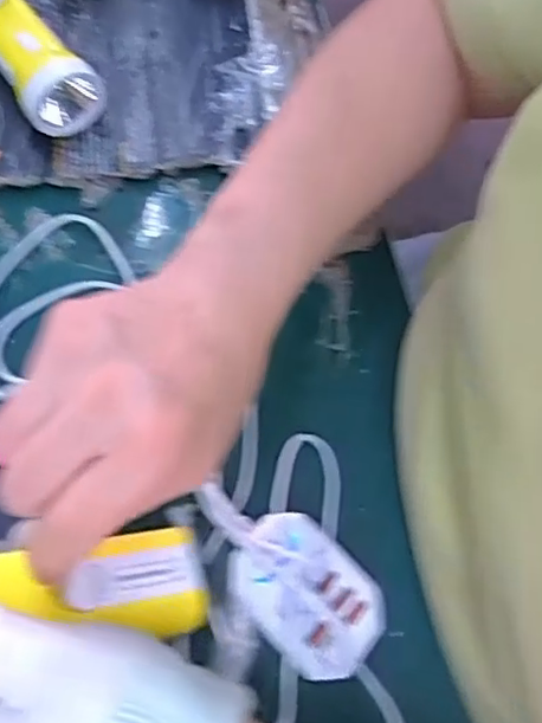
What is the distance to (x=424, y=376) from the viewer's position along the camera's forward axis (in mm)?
387

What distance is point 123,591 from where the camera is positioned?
311 millimetres

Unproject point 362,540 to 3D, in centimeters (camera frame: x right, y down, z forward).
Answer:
(4.9, 9.3, 42.2)

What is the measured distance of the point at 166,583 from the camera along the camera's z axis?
32.0cm

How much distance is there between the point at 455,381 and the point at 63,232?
0.268 m

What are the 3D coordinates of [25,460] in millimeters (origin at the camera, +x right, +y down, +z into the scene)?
(-89, 34, 261)

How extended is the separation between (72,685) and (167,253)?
0.869 ft

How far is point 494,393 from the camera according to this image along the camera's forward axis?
0.993 feet

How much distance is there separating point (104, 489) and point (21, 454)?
3.5cm

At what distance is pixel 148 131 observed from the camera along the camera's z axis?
0.463 meters

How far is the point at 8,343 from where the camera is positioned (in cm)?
43.0

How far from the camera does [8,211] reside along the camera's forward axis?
0.455 m

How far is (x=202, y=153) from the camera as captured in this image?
0.465 meters

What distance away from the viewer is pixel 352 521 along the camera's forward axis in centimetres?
42.5

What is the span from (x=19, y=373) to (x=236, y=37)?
28.6 cm

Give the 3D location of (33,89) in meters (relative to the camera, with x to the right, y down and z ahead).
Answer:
(-0.159, -0.181, 0.431)

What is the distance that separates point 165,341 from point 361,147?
0.464 feet
